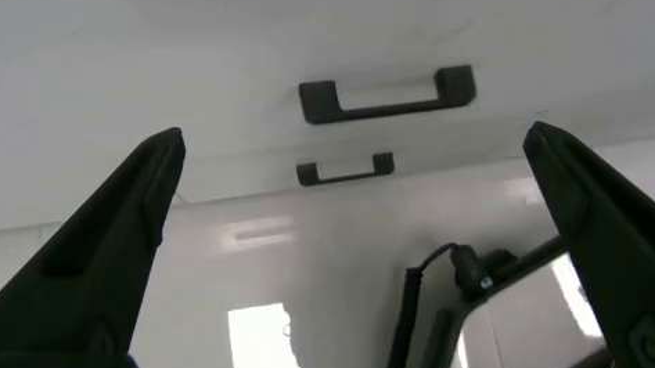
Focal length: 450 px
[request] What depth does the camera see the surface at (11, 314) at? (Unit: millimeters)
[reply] Around 73 mm.
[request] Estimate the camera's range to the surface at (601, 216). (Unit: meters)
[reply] Somewhere near 0.097 m.
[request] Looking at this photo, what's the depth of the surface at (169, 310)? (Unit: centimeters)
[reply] 60.5 cm.
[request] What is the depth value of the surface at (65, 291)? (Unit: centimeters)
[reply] Around 7.9 cm.
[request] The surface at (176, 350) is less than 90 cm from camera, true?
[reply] yes
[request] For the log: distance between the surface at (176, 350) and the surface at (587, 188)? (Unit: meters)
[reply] Roughly 0.608 m.
